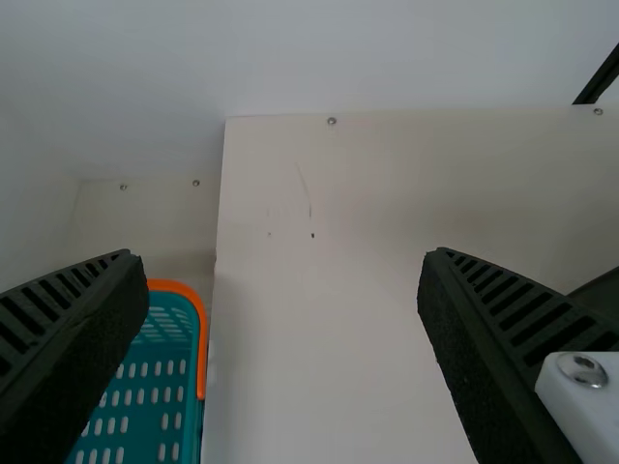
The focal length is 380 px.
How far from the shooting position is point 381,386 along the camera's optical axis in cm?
41.7

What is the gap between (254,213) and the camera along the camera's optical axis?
0.526 m

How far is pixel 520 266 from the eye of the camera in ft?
1.585

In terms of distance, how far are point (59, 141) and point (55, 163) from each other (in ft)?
0.165

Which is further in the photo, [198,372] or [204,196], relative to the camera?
[204,196]

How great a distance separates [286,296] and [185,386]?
0.751 feet

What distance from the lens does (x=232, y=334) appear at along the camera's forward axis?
0.446m

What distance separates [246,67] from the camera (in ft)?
1.748

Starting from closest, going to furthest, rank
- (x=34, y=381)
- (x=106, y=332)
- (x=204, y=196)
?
(x=34, y=381) < (x=106, y=332) < (x=204, y=196)

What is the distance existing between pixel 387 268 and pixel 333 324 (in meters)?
0.101

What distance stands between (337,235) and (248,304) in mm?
147

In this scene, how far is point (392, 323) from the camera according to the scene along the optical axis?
450 millimetres

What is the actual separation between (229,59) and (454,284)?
1.682 ft

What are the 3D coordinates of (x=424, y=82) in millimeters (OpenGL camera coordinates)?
(175, 218, -571)

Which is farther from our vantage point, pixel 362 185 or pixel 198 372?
pixel 362 185

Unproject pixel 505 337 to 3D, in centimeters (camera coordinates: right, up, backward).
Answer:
(4.0, -2.3, -7.6)

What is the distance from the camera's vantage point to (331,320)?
0.453 m

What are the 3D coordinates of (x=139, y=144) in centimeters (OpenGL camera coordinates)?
(-30.0, 14.4, -66.4)

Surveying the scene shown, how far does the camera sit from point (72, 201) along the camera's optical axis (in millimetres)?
720

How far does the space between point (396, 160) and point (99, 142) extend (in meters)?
0.508

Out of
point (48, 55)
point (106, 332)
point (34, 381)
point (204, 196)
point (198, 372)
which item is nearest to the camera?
point (34, 381)

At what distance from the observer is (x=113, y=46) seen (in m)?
0.496
